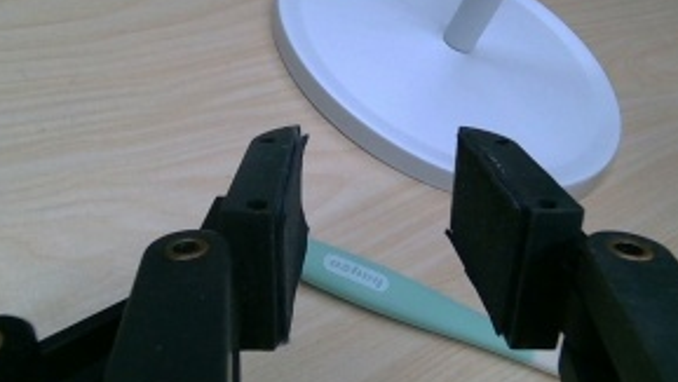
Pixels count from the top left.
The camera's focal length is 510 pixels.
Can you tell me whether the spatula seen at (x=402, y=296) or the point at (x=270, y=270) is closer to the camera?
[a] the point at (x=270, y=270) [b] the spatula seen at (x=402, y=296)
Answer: a
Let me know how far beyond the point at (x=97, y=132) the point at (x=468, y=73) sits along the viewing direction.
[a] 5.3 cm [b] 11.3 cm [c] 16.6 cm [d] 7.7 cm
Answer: d
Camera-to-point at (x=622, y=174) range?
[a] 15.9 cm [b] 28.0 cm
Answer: b
